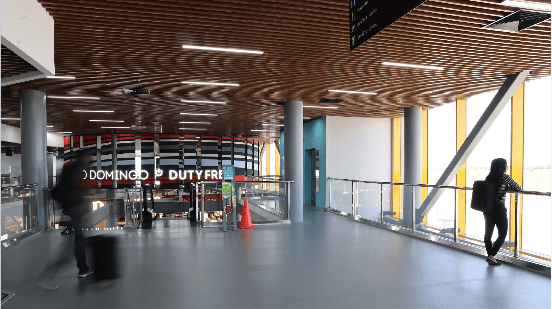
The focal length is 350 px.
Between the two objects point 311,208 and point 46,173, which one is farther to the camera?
point 311,208

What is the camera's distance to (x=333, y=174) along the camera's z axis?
12.4 meters

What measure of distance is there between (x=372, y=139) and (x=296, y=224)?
5.72 m

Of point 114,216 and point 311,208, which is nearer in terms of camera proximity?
point 114,216

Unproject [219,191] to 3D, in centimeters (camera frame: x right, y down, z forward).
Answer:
(-170, 113, 1052)

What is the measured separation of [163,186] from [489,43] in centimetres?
1691

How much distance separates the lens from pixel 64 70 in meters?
6.52

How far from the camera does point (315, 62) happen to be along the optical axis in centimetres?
628

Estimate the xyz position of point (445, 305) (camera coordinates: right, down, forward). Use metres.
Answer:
(1.71, 1.53, 3.53)

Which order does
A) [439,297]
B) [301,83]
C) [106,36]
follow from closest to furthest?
[439,297] < [106,36] < [301,83]

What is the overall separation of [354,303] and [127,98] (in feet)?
27.1

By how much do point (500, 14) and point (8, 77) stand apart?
19.7 feet

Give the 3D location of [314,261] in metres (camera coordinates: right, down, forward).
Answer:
(0.58, 1.62, 5.25)

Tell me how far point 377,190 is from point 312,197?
5203 millimetres

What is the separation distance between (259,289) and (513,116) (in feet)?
28.2

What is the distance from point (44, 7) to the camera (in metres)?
3.97

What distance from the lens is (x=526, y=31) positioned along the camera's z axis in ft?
15.9

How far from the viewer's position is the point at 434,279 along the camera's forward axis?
14.4 feet

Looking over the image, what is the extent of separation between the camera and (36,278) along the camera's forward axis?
4.34 metres

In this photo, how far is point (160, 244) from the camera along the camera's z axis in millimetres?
6309

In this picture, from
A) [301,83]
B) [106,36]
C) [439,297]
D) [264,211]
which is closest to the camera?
[439,297]

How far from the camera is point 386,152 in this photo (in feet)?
43.3

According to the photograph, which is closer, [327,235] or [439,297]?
[439,297]
